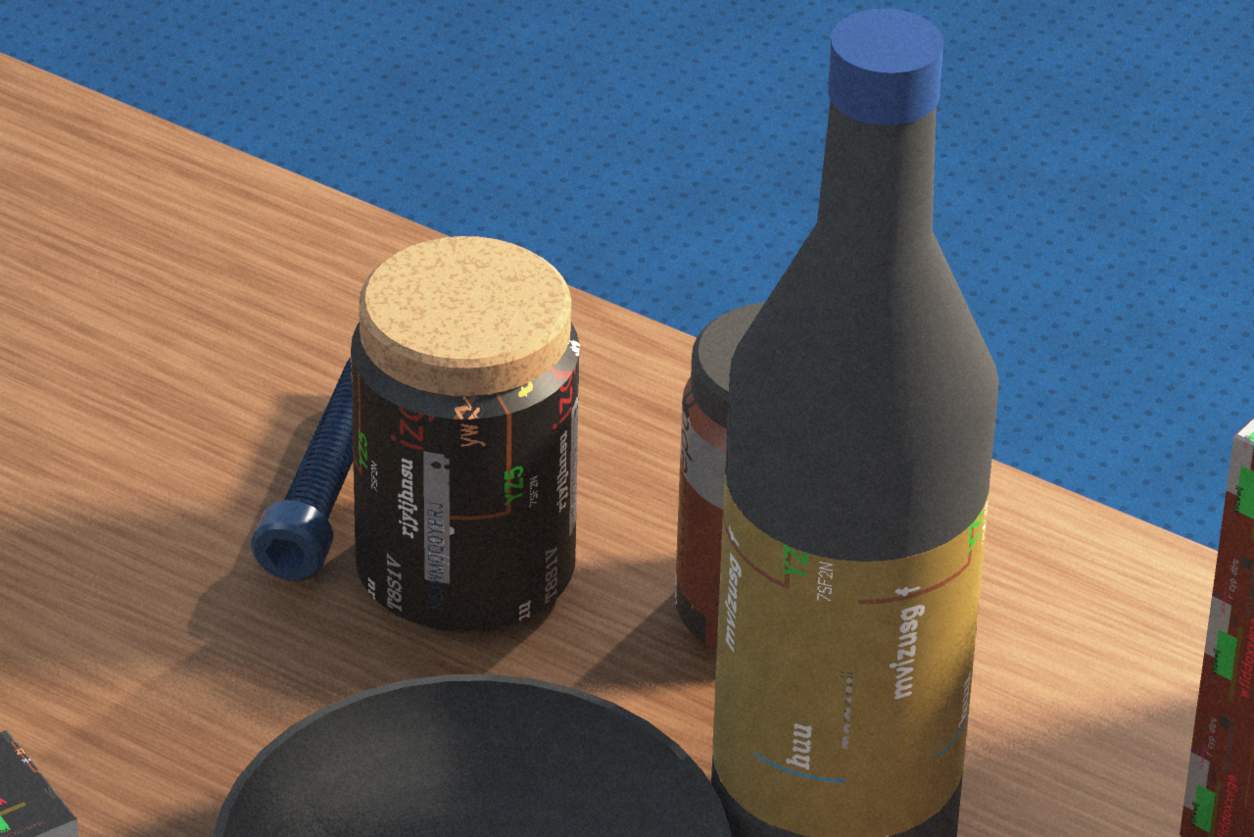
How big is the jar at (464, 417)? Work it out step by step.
Actual size ≈ 12.7 cm
Endpoints: (464, 236), (464, 631)
Size in the image = 631 − 236 = 395 px
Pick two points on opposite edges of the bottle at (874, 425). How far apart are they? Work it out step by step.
Actual size ≈ 7.4 cm
Endpoints: (728, 418), (993, 431)
Size in the image = √((993 − 728)² + (431 − 418)²) = 265 px
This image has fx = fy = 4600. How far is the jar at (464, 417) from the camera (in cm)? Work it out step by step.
Distance from the camera = focal length × actual size / size in the image = 4600 × 12.7 / 395 = 147.9 cm
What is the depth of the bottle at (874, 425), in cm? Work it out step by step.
Distance from the camera = focal length × actual size / size in the image = 4600 × 7.4 / 265 = 128.5 cm
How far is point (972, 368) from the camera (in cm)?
127.7
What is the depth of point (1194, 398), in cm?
304.9
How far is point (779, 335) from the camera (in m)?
1.272
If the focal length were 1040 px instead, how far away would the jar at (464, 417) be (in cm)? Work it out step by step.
Distance from the camera = focal length × actual size / size in the image = 1040 × 12.7 / 395 = 33.4 cm
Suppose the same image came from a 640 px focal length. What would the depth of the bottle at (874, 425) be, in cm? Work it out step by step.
Distance from the camera = focal length × actual size / size in the image = 640 × 7.4 / 265 = 17.9 cm
